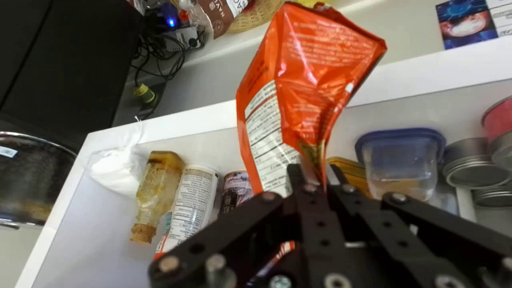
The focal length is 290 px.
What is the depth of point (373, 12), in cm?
57.4
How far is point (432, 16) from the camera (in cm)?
50.2
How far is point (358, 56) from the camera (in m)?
0.151
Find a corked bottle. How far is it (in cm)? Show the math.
Pixel: (160, 187)
Edge pixels: (139, 242), (170, 151)
Span in the image = sqrt((170 - 139)^2 + (242 - 151)^2) = 96 px
Physical span ≈ 11.9 cm
Depth = focal length * physical span / span in the image = 290 * 11.9 / 96 = 35.9 cm
